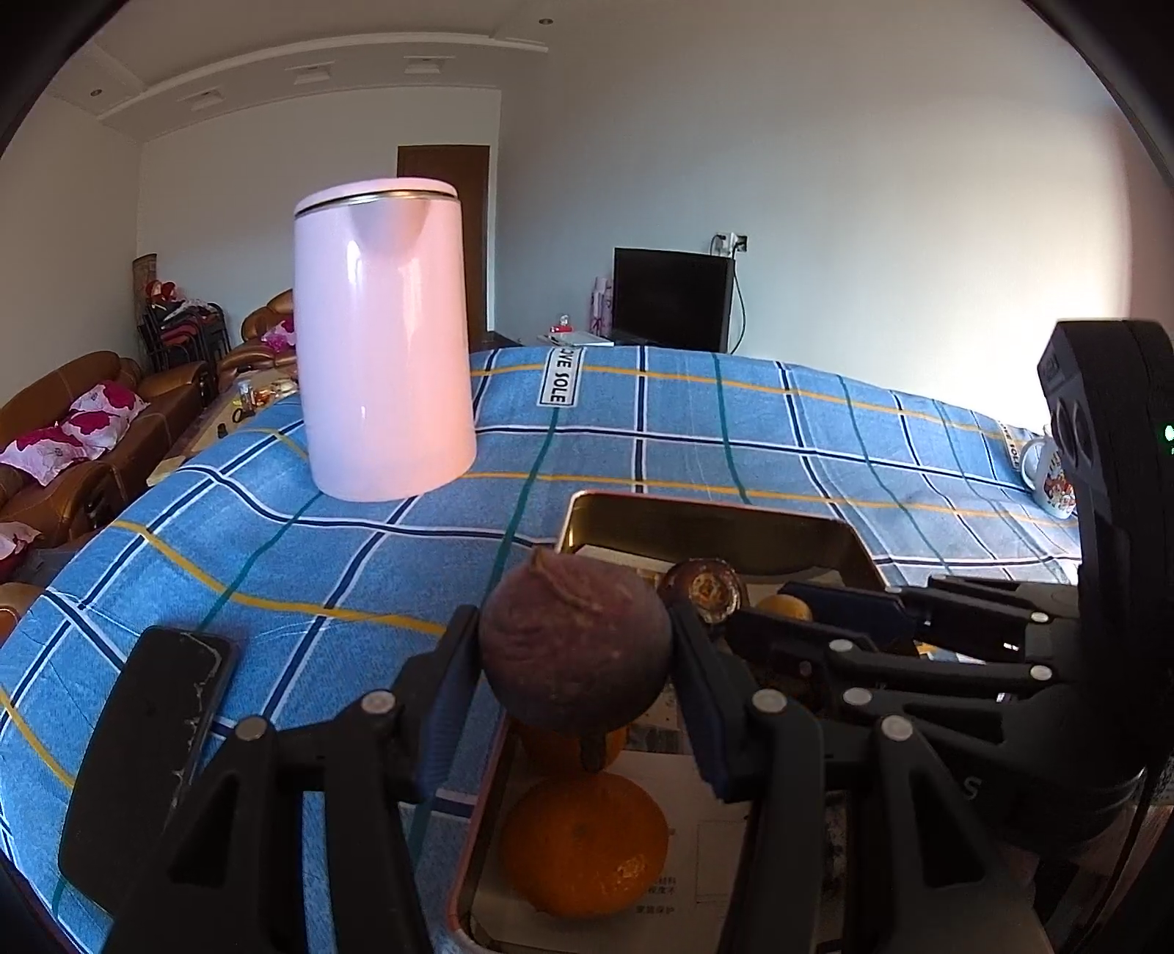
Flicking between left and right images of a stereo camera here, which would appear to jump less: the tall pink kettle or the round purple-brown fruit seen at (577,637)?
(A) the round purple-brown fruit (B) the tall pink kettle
(B) the tall pink kettle
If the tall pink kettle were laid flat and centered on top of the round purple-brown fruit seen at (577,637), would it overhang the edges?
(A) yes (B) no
(A) yes
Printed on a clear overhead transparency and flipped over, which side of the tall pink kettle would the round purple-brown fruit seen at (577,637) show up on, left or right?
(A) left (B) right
(A) left
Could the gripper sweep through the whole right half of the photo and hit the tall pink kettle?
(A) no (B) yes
(A) no
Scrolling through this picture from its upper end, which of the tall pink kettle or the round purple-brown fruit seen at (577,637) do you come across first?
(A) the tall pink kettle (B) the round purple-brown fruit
(A) the tall pink kettle
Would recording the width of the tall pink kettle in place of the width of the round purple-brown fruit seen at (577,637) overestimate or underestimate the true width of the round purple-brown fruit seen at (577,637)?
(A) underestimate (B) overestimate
(B) overestimate
